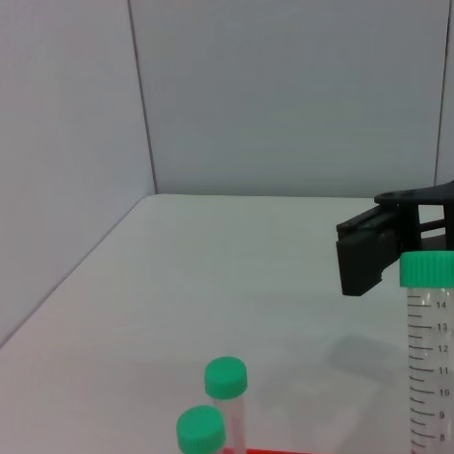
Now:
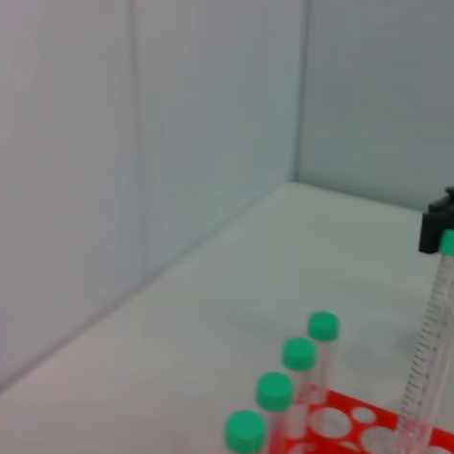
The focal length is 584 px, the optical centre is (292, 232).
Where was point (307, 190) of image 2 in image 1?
[173, 201]
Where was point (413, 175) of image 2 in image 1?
[285, 161]
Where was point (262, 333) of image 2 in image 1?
[153, 388]
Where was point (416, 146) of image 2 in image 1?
[281, 129]
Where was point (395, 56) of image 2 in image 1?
[237, 34]
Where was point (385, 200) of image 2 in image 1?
[261, 194]
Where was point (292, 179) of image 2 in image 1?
[154, 191]
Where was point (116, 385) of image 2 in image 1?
out of view
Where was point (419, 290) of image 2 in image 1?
[323, 286]
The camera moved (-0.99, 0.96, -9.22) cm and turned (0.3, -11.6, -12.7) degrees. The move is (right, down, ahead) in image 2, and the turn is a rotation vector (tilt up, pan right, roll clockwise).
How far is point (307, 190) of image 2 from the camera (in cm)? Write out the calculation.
Match in image 1: (173, 201)
Lens distortion: small
Corrected for the turn = (173, 201) rotated by (-0.3, 11.6, 12.7) degrees = (301, 193)
Parallax in x = 301 - 307 = -6 px, too small to triangulate
Depth by eye ≈ 90.4 cm
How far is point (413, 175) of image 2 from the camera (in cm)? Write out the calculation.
Match in image 1: (285, 161)
Lens distortion: small
Corrected for the turn = (285, 161) rotated by (-0.3, 11.6, 12.7) degrees = (420, 176)
Parallax in x = 420 - 413 = 7 px, too small to triangulate
Depth by eye ≈ 86.6 cm
